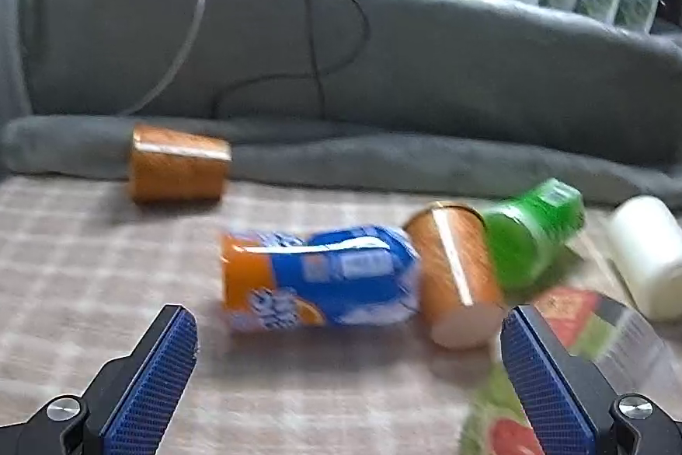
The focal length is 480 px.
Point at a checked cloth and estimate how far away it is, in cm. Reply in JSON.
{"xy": [49, 289], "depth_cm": 29.0}
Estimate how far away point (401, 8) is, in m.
0.44
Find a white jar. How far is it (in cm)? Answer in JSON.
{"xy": [659, 257], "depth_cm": 31.9}
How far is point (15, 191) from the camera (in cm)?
38.6
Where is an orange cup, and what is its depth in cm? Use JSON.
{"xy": [457, 278], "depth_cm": 28.7}
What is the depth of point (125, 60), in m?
0.43
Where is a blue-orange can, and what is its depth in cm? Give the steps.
Pixel: (317, 281)
Edges: (223, 281), (419, 273)
Apparent size = √((419 − 223)² + (281 − 273)²) = 196 px
Actual size ≈ 11.7 cm
Depth = focal length × actual size / apparent size = 480 × 11.7 / 196 = 28.7 cm
